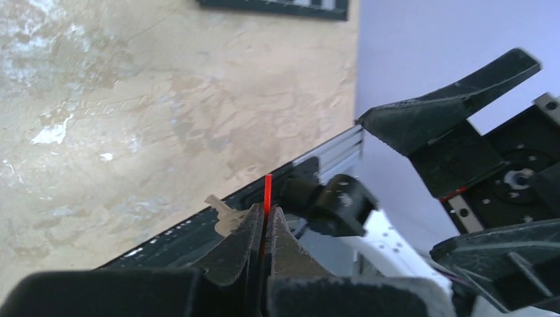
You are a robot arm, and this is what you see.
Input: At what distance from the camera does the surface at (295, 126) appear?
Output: roughly 51.1 centimeters
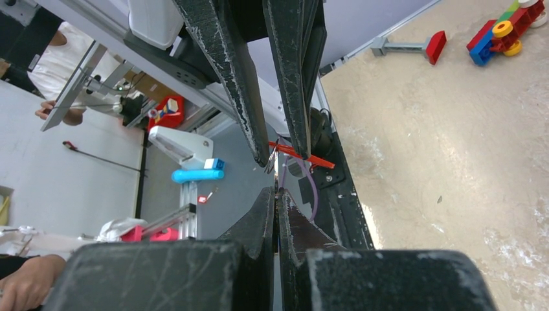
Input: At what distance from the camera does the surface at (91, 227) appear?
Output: roughly 225.2 centimeters
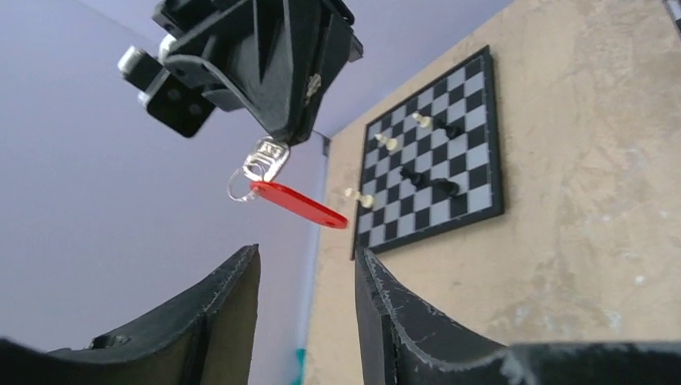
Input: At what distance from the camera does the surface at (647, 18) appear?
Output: roughly 53.7 centimeters
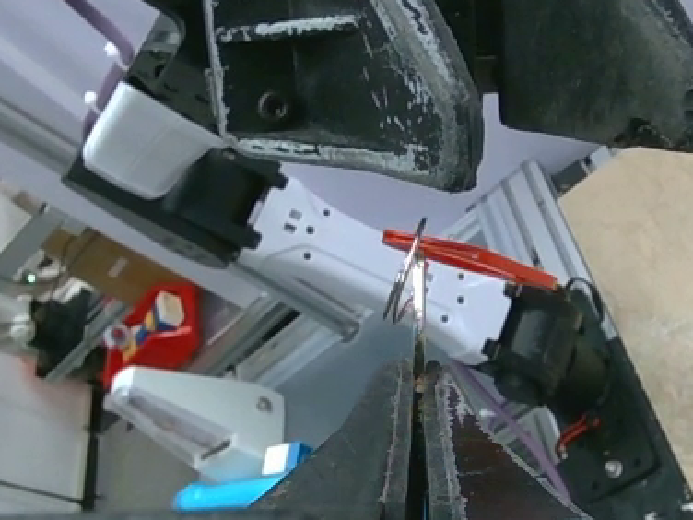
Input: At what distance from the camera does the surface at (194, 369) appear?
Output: roughly 125.1 centimeters
